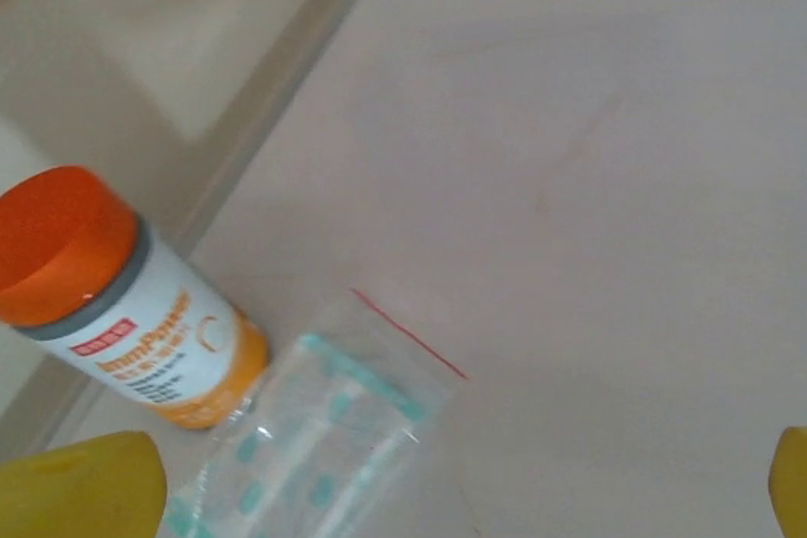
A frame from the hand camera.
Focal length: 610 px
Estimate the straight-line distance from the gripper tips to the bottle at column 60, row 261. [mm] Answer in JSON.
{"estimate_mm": 145}
